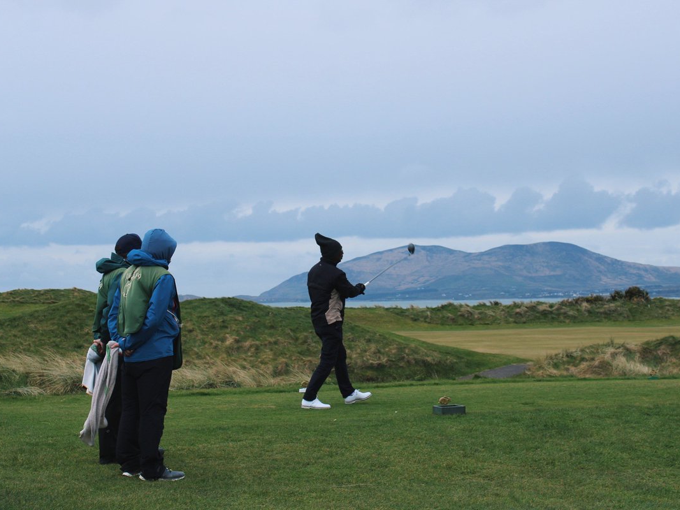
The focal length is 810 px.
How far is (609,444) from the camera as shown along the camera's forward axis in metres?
8.36

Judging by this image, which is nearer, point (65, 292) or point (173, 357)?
point (173, 357)

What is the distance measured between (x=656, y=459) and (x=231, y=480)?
408 centimetres

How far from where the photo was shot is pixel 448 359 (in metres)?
25.0

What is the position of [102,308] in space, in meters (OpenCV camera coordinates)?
(-2.46, 0.55, 8.37)

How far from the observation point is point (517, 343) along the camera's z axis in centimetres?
3180

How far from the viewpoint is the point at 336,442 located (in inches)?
334

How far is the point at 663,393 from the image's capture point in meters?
11.7

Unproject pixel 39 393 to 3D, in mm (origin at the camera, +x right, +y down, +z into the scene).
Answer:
(-5323, 2443, 14310)

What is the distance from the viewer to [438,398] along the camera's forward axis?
1191cm

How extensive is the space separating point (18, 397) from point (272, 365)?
1031 centimetres

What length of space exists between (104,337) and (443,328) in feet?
120

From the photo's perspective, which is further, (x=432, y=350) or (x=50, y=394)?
(x=432, y=350)

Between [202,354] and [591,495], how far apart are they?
17712mm

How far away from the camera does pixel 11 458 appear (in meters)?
7.77

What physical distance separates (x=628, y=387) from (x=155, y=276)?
8522mm

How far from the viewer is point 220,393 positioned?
14016 millimetres

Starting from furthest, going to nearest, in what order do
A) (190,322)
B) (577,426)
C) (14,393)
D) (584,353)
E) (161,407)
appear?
(190,322), (584,353), (14,393), (577,426), (161,407)

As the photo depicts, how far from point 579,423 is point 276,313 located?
62.7 ft

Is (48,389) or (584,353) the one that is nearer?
(48,389)

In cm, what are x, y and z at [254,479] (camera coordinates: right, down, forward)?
(-75, 196, 712)

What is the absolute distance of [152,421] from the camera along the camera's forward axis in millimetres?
7171

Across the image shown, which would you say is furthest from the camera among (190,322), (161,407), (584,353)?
(190,322)
